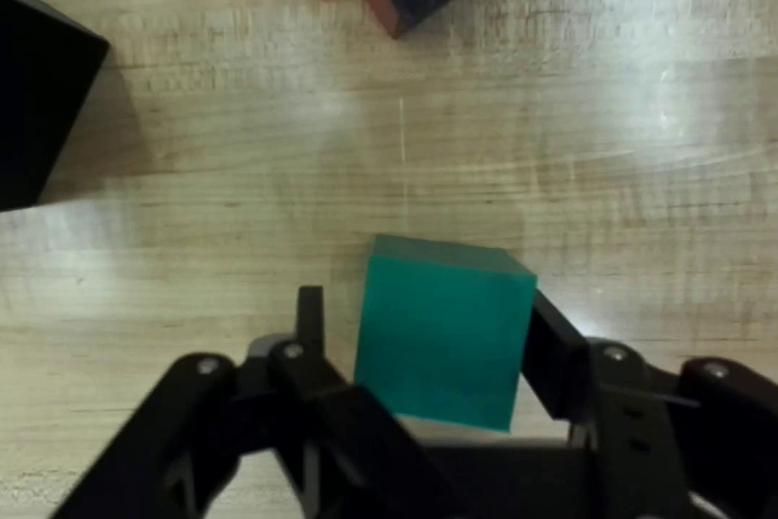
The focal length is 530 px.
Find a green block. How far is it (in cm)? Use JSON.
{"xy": [446, 339], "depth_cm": 14.0}
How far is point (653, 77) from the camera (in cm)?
17.2
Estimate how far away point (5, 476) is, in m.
0.22
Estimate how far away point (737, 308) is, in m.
0.18
